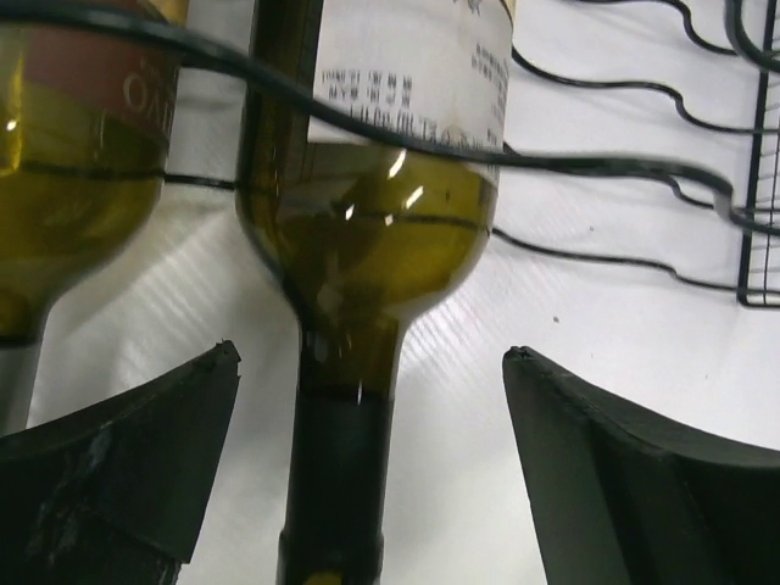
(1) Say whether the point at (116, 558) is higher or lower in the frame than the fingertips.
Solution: Lower
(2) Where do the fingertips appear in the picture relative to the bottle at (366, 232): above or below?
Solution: Below
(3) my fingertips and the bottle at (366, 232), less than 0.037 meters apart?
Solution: No
